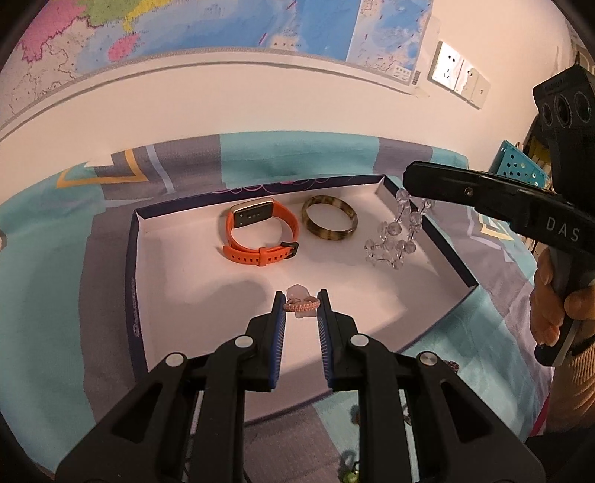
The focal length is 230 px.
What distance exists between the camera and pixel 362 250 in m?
0.22

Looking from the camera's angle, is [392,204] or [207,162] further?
[392,204]

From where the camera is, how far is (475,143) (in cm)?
47.3

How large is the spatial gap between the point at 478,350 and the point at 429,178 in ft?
0.65

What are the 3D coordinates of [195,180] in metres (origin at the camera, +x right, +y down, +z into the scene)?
(-0.132, -0.075, 0.264)

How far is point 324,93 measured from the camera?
0.865ft

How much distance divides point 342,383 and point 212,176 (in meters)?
0.27

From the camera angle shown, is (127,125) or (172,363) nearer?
(172,363)

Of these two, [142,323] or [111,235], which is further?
[111,235]

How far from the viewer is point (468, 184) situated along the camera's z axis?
0.09 metres

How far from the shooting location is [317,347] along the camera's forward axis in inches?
6.03

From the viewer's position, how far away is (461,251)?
0.26m

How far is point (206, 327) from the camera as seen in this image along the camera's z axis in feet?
0.48

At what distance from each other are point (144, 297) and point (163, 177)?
0.17m

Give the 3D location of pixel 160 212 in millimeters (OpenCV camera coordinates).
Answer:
(-128, -25, 183)

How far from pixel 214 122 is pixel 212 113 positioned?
1.3 centimetres

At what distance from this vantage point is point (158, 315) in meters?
0.14

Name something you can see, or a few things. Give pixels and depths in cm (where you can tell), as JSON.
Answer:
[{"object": "teal perforated basket", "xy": [517, 167]}, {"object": "tortoiseshell bangle", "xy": [329, 221]}, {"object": "pale stone", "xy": [302, 304], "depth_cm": 11.2}, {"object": "clear crystal bead bracelet", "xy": [394, 238]}, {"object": "orange watch", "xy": [260, 238], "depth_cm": 20.9}]
